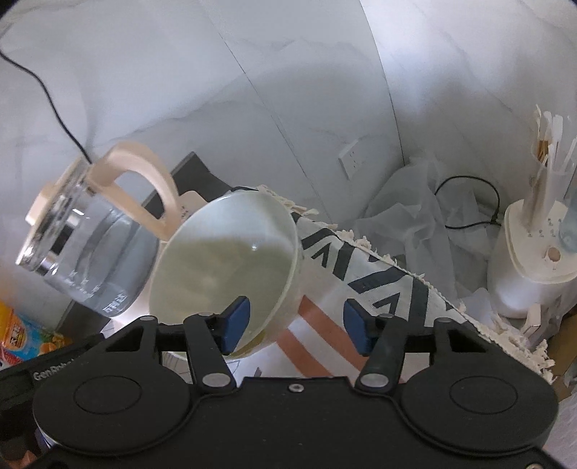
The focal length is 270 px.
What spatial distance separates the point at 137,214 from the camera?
0.845 feet

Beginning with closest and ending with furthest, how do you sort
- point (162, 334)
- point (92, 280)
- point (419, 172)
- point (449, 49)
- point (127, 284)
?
1. point (162, 334)
2. point (92, 280)
3. point (127, 284)
4. point (449, 49)
5. point (419, 172)

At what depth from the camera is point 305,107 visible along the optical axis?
523 millimetres

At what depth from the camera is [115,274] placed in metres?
0.23

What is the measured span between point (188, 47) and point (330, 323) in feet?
1.44

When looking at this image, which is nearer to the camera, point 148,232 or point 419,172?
point 148,232

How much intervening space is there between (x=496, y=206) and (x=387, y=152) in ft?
1.27

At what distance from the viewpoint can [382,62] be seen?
58.6cm

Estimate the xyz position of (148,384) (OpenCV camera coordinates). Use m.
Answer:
(-0.035, 0.034, 0.050)

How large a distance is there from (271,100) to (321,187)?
266 millimetres

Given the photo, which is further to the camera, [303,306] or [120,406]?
[303,306]

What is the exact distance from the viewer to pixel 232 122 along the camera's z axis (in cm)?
43.9

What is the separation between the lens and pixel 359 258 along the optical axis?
0.23m

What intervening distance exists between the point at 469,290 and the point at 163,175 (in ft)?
2.24

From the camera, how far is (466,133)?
573 mm

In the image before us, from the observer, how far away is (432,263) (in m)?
0.65

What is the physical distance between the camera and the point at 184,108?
37.2 cm

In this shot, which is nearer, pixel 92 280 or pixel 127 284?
pixel 92 280

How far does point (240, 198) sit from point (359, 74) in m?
0.54

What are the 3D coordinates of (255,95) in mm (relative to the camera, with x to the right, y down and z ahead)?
(-76, -263, 441)

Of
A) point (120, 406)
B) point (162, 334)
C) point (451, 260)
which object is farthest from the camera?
point (451, 260)

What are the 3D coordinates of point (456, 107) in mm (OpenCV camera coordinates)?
(406, -334, 535)

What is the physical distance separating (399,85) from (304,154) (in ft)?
1.17
